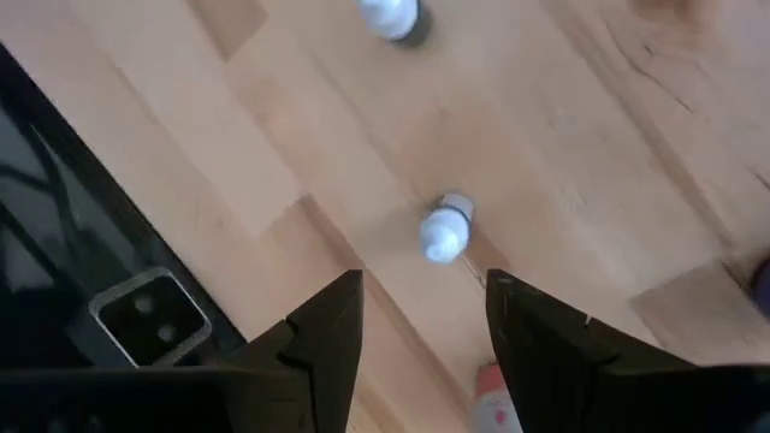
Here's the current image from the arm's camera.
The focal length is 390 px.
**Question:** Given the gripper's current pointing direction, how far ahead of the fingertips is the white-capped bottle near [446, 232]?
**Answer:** 1.0 inches

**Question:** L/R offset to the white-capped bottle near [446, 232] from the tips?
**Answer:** right: 0.3 inches

